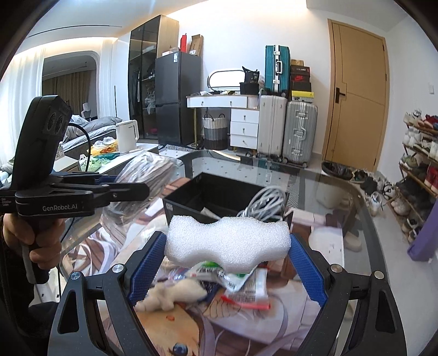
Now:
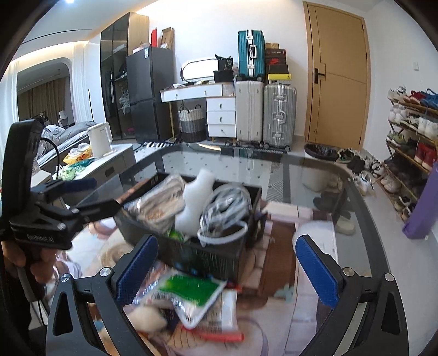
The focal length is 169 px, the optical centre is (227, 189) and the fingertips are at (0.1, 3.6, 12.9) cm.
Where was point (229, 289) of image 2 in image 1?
[261, 268]
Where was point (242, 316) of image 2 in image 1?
[269, 292]
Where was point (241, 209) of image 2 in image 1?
[276, 206]
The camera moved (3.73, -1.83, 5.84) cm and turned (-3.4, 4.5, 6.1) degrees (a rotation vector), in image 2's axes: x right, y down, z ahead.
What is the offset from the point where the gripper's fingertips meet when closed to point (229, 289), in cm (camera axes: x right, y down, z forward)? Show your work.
In image 1: (261, 268)
Lens distortion: too large to triangulate
Depth ≈ 15.7 cm
Right of the camera ≈ 0.2 cm
Down from the camera ≈ 10.7 cm
Offset = (right, down, depth) − fingertips = (0.2, 10.7, 15.7) − (0.1, 3.6, 12.9) = (0.1, 7.1, 2.8) cm
Between the fingers? no
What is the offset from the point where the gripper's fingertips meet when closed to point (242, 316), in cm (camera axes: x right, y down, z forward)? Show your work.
In image 1: (269, 292)
Lens distortion: too large to triangulate
Depth ≈ 14.7 cm
Right of the camera ≈ 1.6 cm
Down from the camera ≈ 14.0 cm
Offset = (right, down, depth) − fingertips = (1.6, 14.0, 14.7) − (0.1, 3.6, 12.9) = (1.5, 10.4, 1.8) cm
Between the fingers? no
